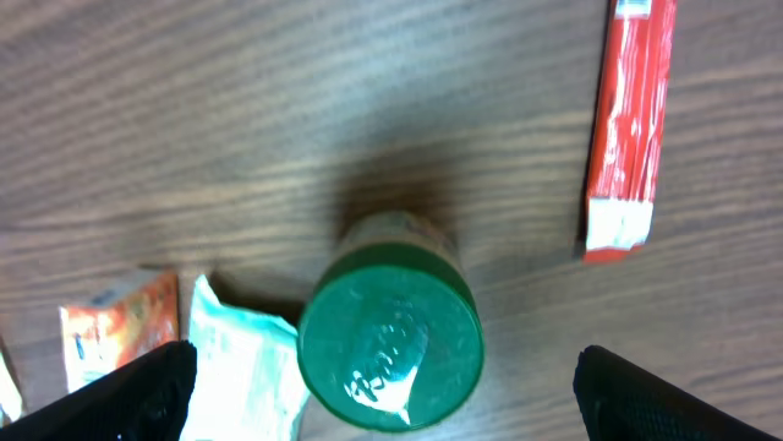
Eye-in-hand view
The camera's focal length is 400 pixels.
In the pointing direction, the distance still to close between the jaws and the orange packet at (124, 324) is 0.07 m.
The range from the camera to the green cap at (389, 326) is 0.13 m.
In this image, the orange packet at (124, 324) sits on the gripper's left.
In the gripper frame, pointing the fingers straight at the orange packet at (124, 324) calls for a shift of 0.12 m to the left and 0.05 m down.
